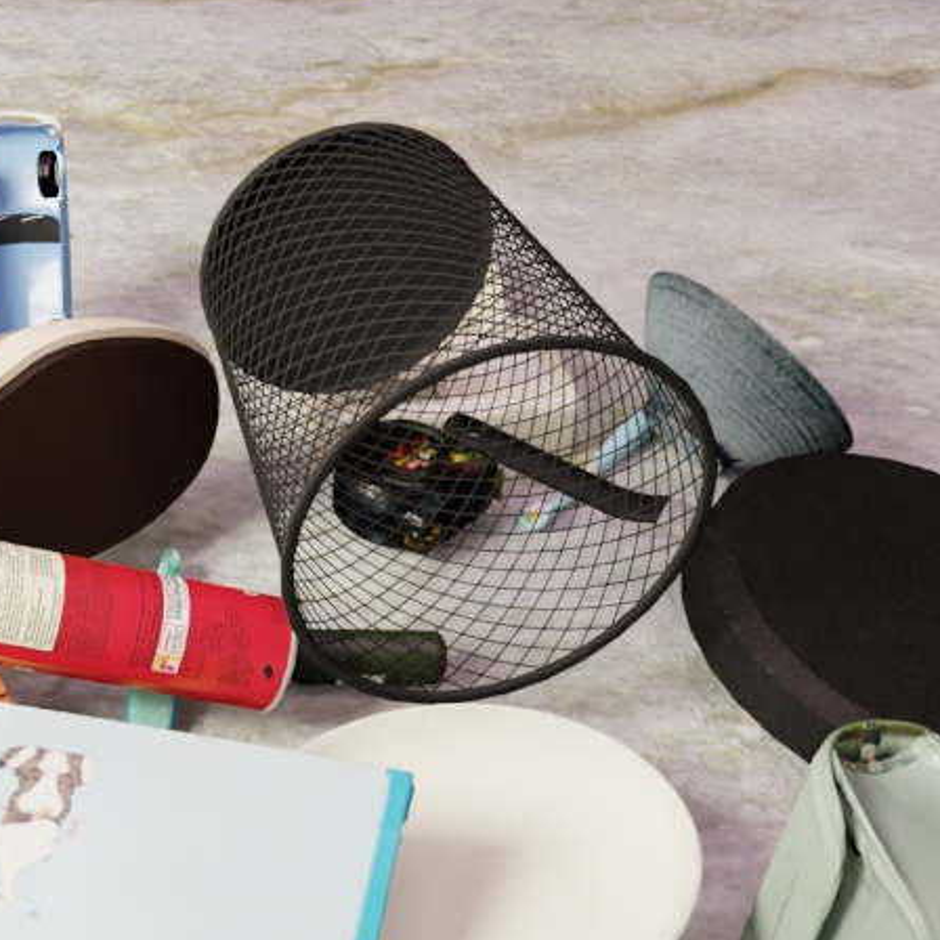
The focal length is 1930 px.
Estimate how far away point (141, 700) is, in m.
0.84
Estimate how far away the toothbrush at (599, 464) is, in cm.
100.8
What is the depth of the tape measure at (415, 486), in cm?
94.6
